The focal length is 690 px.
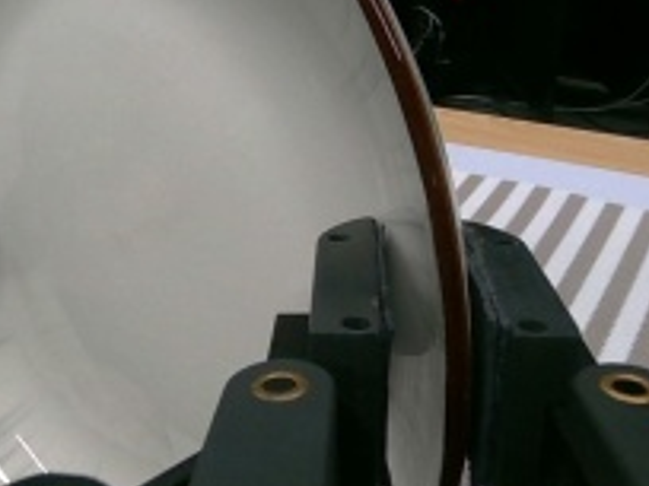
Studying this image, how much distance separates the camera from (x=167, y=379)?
0.17 meters

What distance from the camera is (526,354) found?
0.07 meters

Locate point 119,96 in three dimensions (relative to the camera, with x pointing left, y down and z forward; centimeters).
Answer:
(4.5, -3.2, 15.4)

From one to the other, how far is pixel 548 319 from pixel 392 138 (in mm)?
36

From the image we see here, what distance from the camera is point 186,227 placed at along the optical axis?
0.503 feet

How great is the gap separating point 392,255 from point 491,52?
1824 mm

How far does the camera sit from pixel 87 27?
15.0 cm

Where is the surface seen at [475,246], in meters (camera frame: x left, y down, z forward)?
(-0.022, 0.000, 0.098)

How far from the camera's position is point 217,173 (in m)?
0.14

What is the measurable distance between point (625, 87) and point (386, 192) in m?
1.76

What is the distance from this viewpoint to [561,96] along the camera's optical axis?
1751 millimetres

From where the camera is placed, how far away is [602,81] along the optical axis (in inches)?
66.28

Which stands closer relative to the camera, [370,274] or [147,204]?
[370,274]

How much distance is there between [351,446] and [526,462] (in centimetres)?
2.0

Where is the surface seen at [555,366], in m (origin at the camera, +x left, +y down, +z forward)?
(-0.025, 0.013, 0.074)

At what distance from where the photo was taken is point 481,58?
6.065 ft

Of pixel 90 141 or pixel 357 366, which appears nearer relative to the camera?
pixel 357 366

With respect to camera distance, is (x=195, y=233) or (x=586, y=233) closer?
(x=195, y=233)

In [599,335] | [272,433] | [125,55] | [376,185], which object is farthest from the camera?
[599,335]

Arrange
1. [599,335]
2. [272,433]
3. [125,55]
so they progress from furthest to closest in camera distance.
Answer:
1. [599,335]
2. [125,55]
3. [272,433]

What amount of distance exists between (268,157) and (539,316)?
6.7 cm

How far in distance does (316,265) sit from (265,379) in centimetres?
2.5

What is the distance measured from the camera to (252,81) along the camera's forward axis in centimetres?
12.5
